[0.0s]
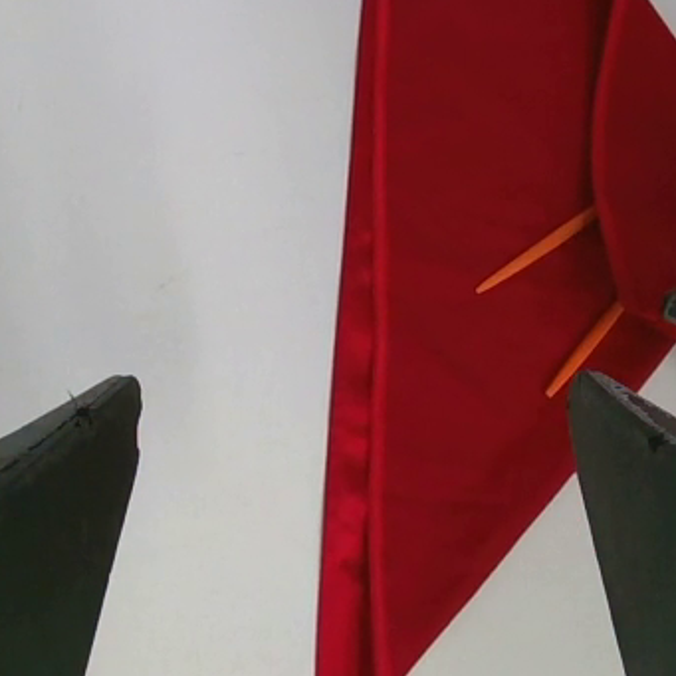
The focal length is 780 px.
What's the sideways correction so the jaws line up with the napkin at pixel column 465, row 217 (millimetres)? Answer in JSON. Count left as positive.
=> {"left_mm": -62}
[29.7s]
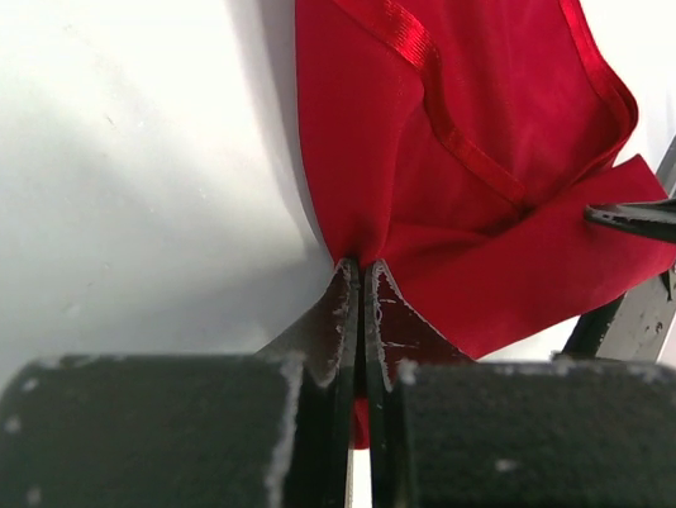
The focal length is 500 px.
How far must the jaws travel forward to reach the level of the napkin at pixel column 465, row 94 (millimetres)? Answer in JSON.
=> {"result_mm": 71}
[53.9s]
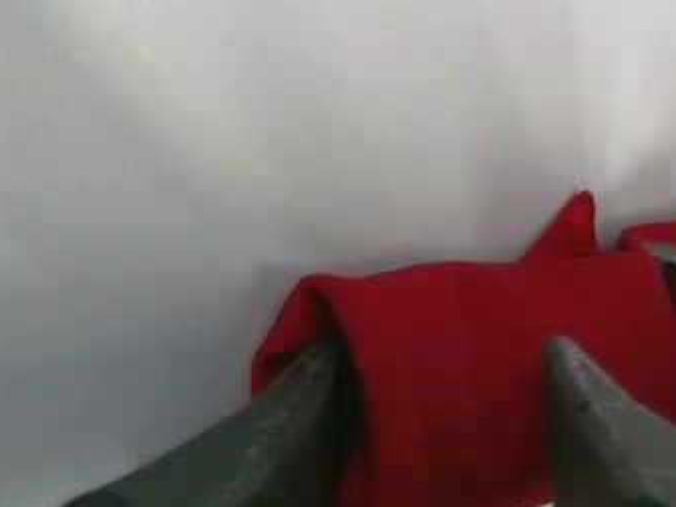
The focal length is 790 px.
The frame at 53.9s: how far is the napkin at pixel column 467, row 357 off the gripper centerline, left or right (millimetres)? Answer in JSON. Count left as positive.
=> {"left_mm": -5}
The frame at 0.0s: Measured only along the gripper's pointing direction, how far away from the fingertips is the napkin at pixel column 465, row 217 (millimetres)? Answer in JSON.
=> {"result_mm": 237}
